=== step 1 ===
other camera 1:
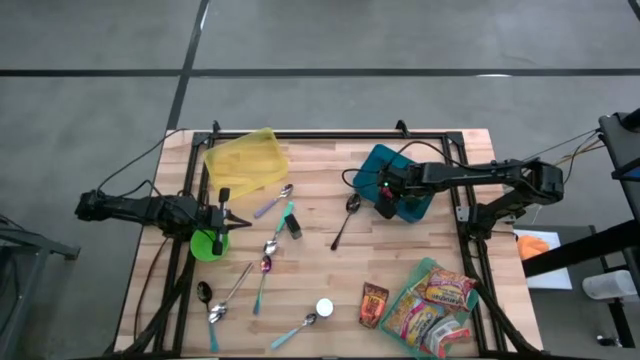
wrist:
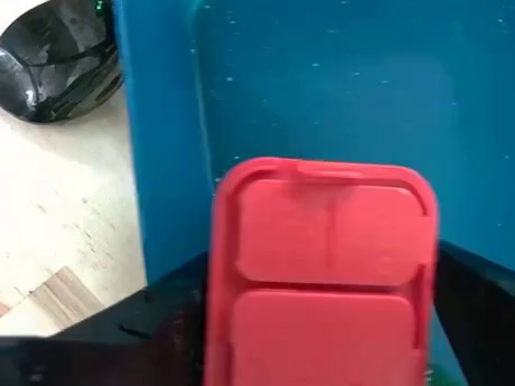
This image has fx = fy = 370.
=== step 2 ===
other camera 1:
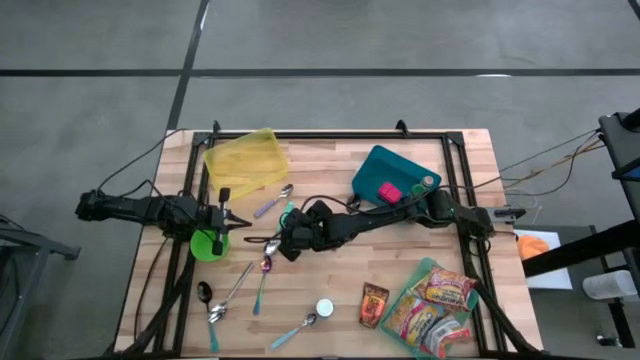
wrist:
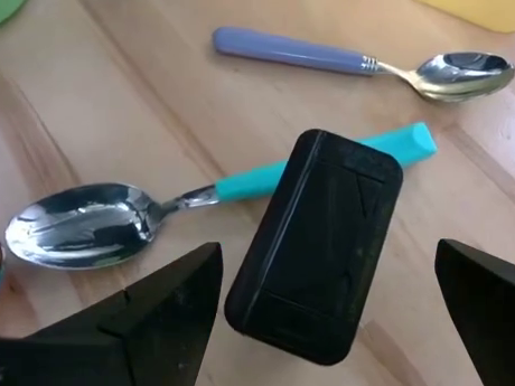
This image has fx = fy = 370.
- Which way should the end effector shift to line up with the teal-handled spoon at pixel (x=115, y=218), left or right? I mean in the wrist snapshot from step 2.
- For the teal-handled spoon at pixel (x=115, y=218), it's left.
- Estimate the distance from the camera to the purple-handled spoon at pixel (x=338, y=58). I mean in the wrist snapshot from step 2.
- Roughly 0.21 m.
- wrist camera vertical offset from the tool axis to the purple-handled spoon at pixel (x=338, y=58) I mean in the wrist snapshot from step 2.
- A correction of 0.06 m up.
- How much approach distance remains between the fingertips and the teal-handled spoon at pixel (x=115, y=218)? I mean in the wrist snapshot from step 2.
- 0.05 m in the pointing direction.
